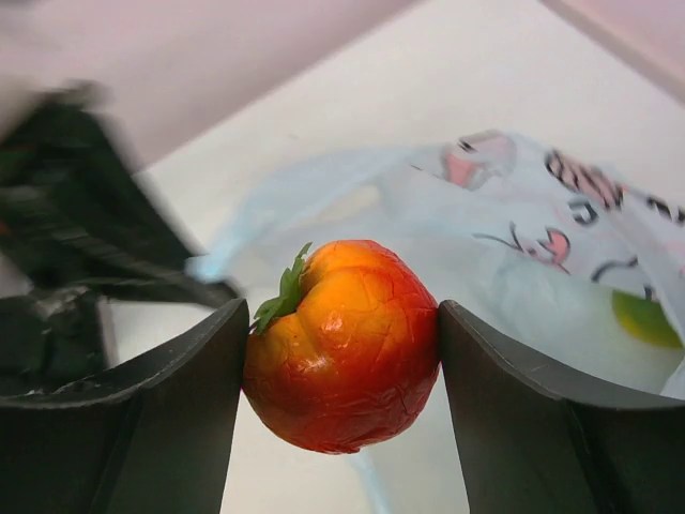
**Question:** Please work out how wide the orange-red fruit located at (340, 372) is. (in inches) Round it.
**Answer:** about 2 inches

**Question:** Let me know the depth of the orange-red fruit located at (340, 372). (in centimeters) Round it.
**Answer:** about 12 centimeters

